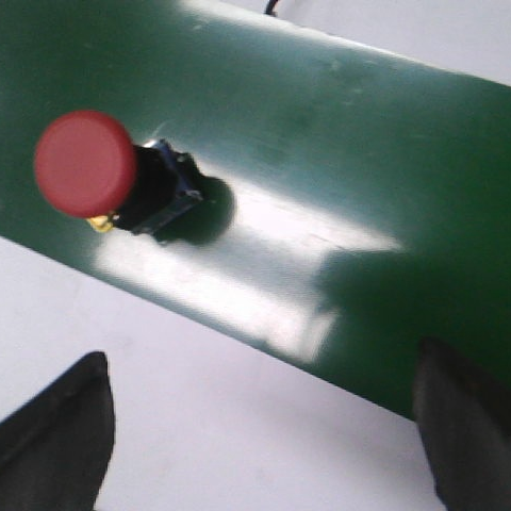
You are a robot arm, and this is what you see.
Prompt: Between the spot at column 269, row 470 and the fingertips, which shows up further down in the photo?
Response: the spot at column 269, row 470

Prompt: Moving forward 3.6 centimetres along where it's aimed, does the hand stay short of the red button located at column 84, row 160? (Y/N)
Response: Y

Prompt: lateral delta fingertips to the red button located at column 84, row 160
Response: left by 0.052 metres

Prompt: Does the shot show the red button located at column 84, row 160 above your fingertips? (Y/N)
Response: Y

